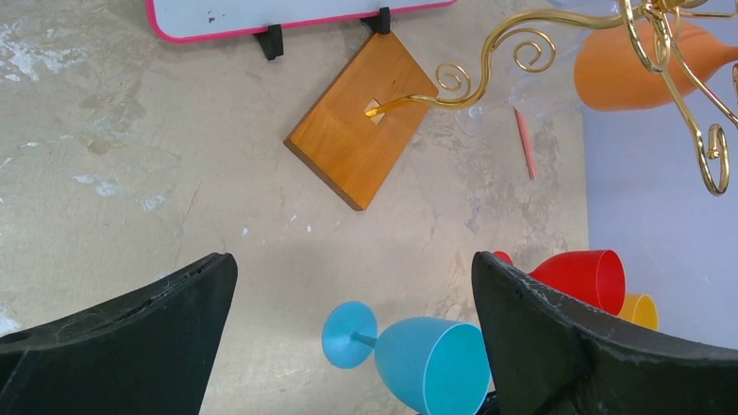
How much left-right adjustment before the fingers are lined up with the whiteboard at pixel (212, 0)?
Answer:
5.3 in left
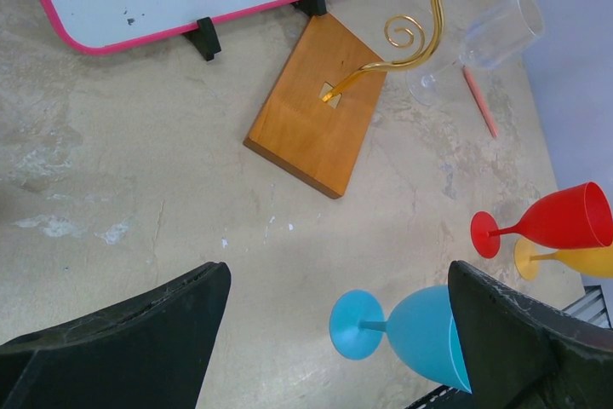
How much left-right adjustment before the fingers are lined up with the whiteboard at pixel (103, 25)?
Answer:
7.5 in left
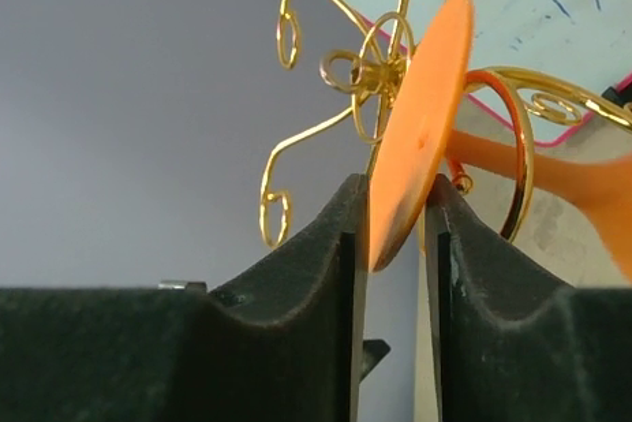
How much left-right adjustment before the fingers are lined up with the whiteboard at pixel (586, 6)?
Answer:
6.0 in right
